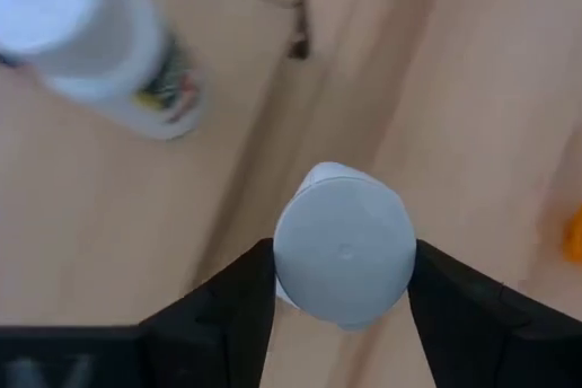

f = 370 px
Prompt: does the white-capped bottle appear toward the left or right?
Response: Left

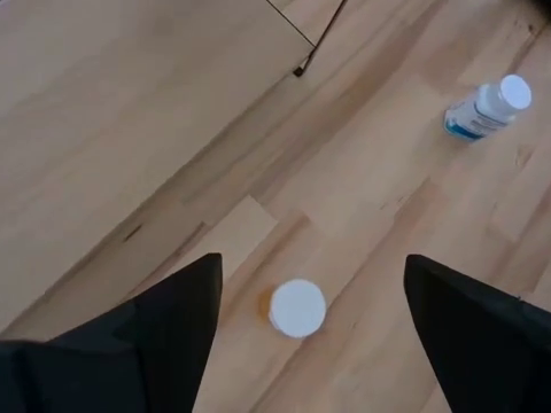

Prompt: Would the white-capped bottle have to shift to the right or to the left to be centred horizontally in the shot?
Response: Left

